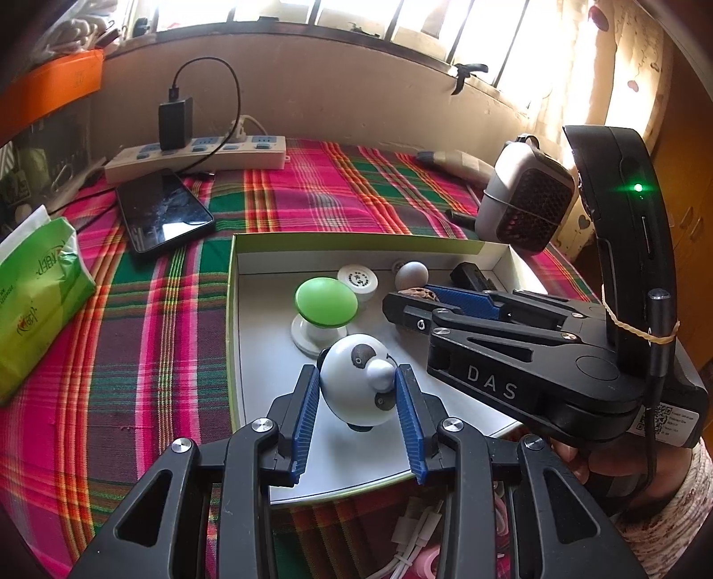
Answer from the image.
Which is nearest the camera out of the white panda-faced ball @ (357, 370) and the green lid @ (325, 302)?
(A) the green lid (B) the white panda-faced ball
B
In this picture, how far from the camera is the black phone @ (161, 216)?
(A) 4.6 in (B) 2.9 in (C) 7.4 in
C
